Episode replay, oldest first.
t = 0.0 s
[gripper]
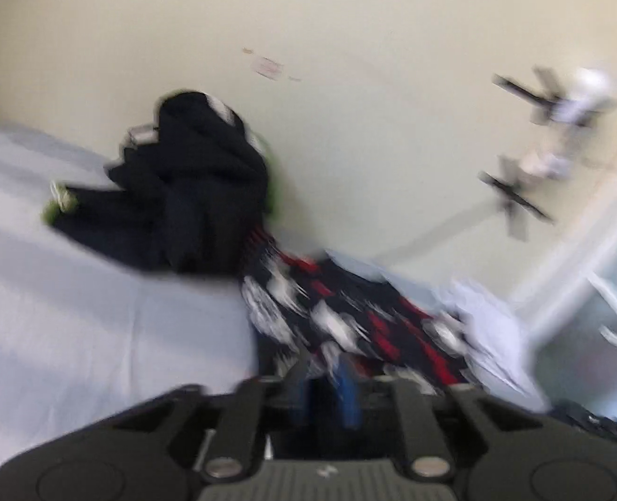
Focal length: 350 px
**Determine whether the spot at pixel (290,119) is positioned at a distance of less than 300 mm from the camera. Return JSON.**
{"answer": false}

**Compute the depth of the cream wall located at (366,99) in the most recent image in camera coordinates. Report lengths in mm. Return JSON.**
{"answer_mm": 482}

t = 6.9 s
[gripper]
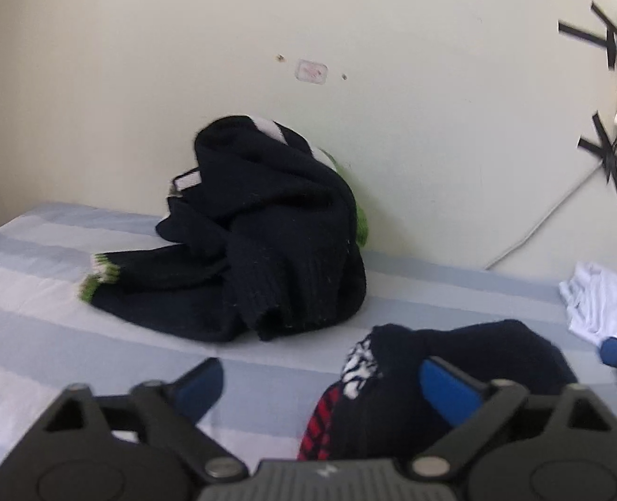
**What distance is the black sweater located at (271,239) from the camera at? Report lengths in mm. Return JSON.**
{"answer_mm": 300}

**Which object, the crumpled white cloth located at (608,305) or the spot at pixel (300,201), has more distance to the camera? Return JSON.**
{"answer": "crumpled white cloth located at (608,305)"}

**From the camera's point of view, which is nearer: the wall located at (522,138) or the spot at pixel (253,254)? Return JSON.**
{"answer": "spot at pixel (253,254)"}

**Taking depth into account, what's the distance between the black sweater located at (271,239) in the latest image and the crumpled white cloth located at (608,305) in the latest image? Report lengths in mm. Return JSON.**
{"answer_mm": 497}

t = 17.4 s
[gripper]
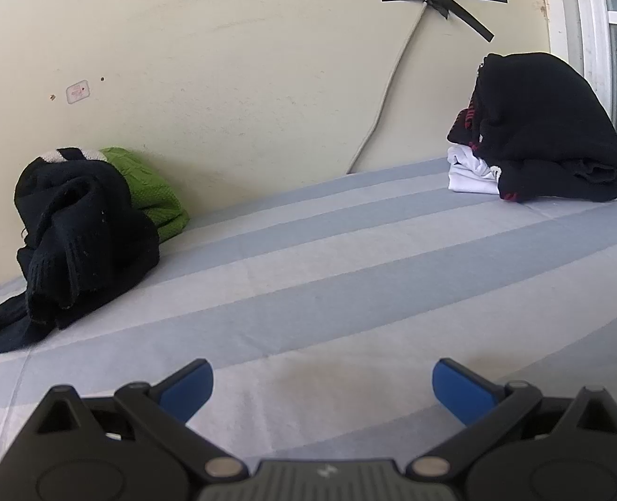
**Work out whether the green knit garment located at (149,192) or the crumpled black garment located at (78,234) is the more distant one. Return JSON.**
{"answer": "green knit garment"}

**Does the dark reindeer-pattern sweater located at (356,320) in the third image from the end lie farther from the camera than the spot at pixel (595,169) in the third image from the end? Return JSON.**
{"answer": false}

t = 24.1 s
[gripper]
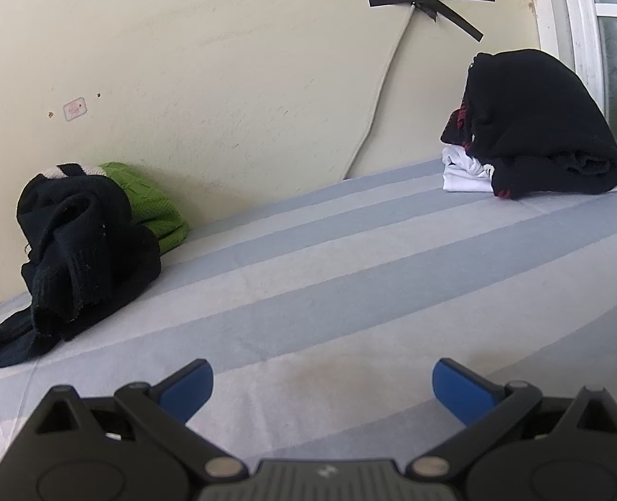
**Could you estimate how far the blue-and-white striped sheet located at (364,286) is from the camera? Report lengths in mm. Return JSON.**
{"answer_mm": 222}

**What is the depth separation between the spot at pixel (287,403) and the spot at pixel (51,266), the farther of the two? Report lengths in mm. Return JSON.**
{"answer_mm": 107}

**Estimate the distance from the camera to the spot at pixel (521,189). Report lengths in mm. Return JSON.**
{"answer_mm": 271}

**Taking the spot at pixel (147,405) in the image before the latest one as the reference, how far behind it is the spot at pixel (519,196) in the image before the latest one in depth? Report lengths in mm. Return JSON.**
{"answer_mm": 196}

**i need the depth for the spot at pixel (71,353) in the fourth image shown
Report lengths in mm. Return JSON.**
{"answer_mm": 247}

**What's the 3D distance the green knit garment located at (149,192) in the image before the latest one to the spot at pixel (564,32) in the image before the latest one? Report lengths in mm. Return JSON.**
{"answer_mm": 642}

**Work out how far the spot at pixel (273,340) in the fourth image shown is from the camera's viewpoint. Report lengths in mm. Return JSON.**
{"answer_mm": 201}

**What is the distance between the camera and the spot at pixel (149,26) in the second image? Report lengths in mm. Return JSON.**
{"answer_mm": 344}

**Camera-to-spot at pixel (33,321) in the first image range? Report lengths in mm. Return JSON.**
{"answer_mm": 213}

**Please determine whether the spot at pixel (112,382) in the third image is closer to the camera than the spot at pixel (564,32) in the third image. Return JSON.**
{"answer": true}

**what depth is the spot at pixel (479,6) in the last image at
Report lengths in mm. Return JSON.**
{"answer_mm": 388}

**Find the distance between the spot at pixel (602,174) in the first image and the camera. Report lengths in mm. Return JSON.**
{"answer_mm": 566}

